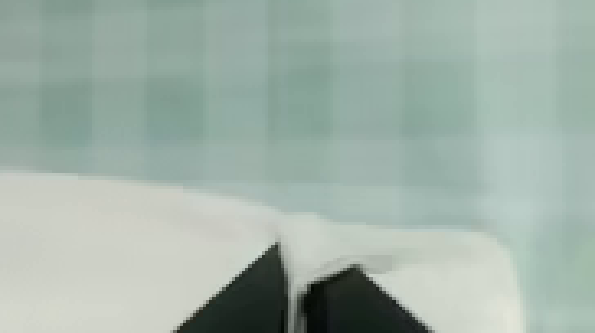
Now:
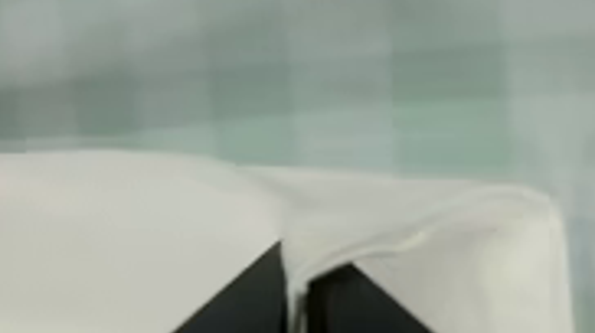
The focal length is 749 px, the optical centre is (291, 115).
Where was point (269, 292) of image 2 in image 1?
on the gripper
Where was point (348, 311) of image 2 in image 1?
on the gripper
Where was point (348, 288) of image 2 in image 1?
on the gripper
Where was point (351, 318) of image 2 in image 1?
on the gripper
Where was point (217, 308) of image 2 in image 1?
on the gripper
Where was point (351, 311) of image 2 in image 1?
on the gripper
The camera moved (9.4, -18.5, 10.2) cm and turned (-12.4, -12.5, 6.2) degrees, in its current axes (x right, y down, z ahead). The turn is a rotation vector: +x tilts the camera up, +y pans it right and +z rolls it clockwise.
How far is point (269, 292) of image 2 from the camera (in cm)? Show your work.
Match in image 1: it moves with the camera, so can't triangulate
Depth ≈ 15.8 cm
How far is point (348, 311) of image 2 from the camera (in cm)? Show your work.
Match in image 1: it moves with the camera, so can't triangulate
Depth ≈ 14.8 cm
